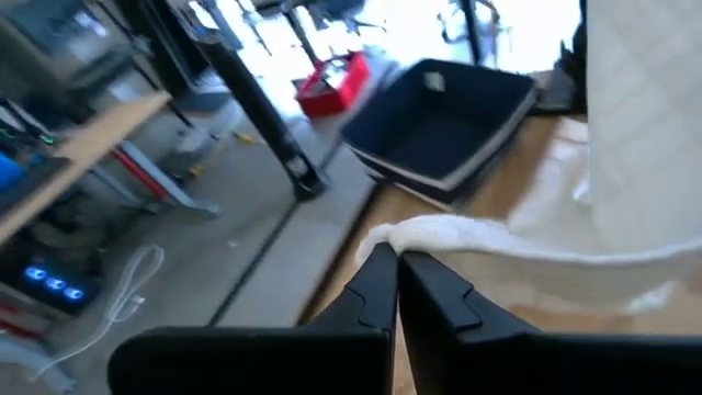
From the viewpoint of this photo, the red box at (332,81) is 9.9 ft away.
Relative to the camera, the point at (49,157) sits at a depth of 7.2 ft.
The vector from the point at (337,37) to the red box at (332,81) has a length of 2.8 ft.
In camera coordinates, the dark blue bin at (444,115) has a depth of 2.8 ft.
The point at (337,37) is at a depth of 11.7 ft.
The distance from the point at (377,270) to the dark blue bin at (444,115) is 2.7 ft.
From where the picture was taken, the point at (40,262) is about 7.1 ft away.
